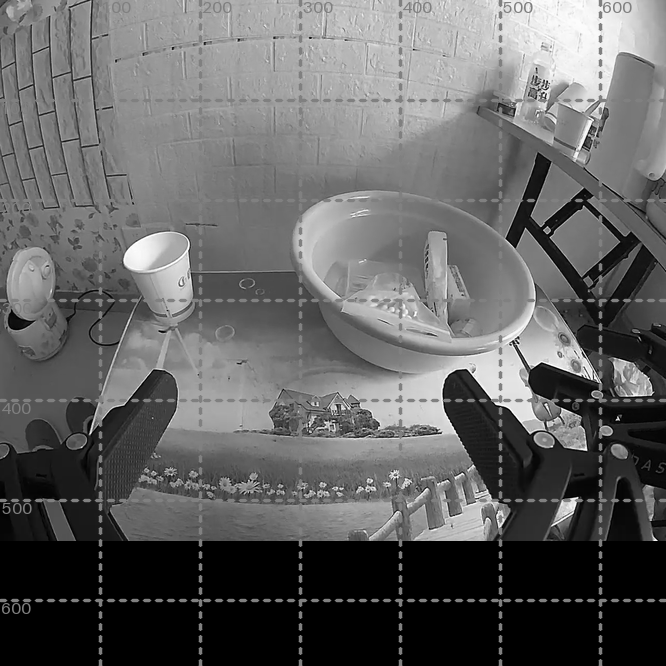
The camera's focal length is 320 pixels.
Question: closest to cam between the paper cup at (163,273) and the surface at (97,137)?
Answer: the paper cup at (163,273)

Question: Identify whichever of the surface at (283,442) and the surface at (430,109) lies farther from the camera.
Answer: the surface at (430,109)

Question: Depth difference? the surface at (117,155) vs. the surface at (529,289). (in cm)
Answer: 36.8 cm

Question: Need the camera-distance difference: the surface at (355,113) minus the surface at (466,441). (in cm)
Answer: 57.9 cm

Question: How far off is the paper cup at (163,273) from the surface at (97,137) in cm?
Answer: 64.4 cm

